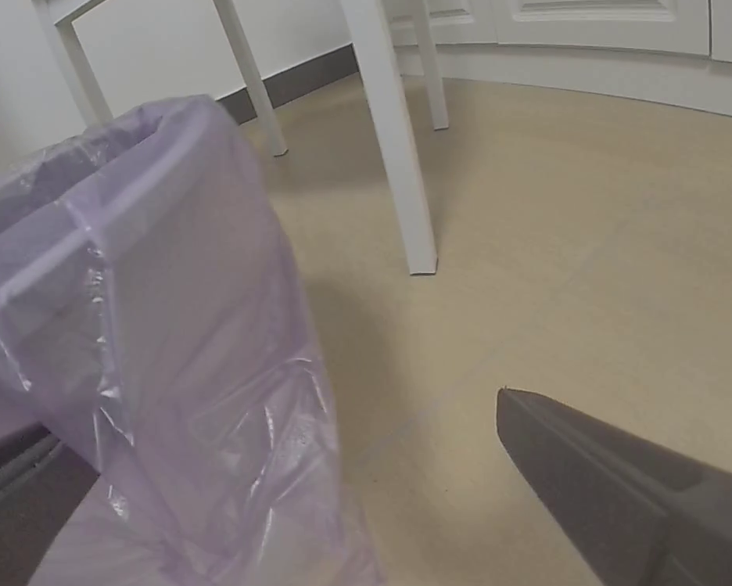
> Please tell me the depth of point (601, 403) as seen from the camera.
265 mm
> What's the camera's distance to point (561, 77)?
649 mm
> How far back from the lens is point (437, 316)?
365 mm
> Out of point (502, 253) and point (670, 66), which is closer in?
Point (502, 253)
